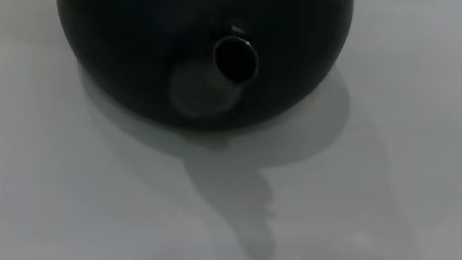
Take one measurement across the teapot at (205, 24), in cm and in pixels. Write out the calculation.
Actual size ~ 12.5 cm
Endpoints: (62, 24), (350, 24)
Size in the image = 350 - 62 = 288 px
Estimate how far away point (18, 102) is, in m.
0.286
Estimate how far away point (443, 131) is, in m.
0.321
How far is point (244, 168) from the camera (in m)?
0.282
